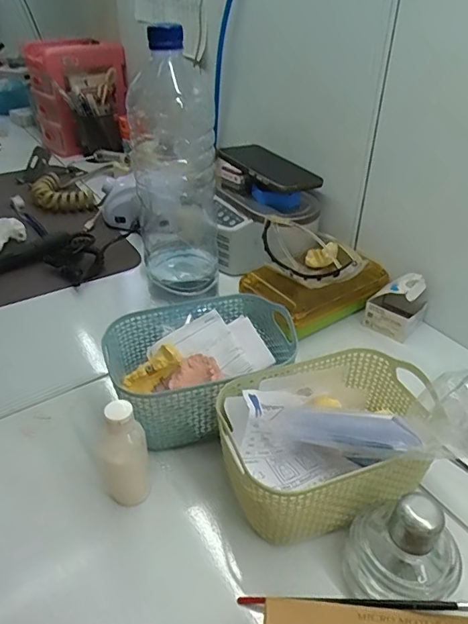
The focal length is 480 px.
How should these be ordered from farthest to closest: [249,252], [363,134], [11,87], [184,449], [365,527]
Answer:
[11,87] > [249,252] > [363,134] > [184,449] > [365,527]

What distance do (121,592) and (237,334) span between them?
0.920ft

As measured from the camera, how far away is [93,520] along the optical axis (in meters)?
0.486

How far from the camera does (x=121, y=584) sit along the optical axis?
48.0 centimetres

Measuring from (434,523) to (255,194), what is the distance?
478 millimetres

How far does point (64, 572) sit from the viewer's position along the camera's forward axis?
1.577 feet

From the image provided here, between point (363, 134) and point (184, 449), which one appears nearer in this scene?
point (184, 449)

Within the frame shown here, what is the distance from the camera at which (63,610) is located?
1.549 feet

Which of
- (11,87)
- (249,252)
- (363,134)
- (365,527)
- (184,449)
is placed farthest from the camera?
(11,87)

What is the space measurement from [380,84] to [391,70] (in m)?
0.017

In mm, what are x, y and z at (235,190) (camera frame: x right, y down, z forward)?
(2, -173, 681)

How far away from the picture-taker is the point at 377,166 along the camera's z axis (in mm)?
586

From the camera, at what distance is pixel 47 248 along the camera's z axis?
710 mm

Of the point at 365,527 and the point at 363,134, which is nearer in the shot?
the point at 365,527

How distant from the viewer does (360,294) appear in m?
0.592

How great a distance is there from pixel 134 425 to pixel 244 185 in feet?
1.362

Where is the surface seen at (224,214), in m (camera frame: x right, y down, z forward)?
(-0.013, -0.133, 0.653)

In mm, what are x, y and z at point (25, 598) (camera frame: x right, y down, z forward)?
(-204, 281, 470)

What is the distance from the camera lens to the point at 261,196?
2.180 feet

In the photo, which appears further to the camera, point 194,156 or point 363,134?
point 363,134

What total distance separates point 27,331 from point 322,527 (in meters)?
0.492

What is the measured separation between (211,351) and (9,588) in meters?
0.302

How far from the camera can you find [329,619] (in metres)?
0.296
